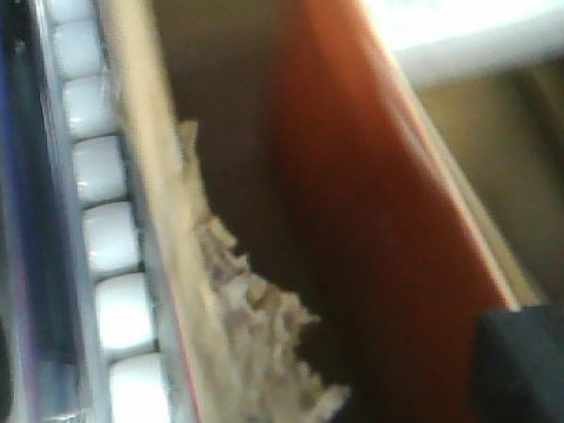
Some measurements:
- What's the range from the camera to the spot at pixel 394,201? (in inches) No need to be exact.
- 8 in
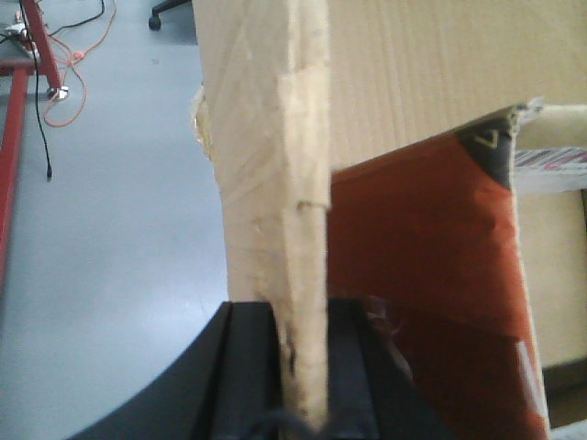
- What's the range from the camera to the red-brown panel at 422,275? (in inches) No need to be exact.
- 6 in
